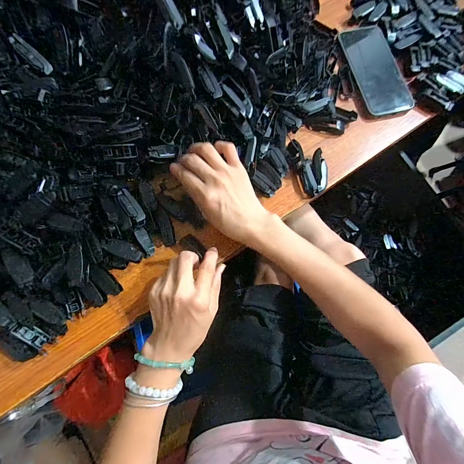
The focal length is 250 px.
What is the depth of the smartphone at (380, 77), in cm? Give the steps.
Edges: (357, 27), (394, 115)
True size across the line of sight ≈ 15.4 cm
Size in the image = sqrt((394 - 357)^2 + (115 - 27)^2) = 95 px
Depth = focal length * true size / size in the image = 250 * 15.4 / 95 = 40.5 cm
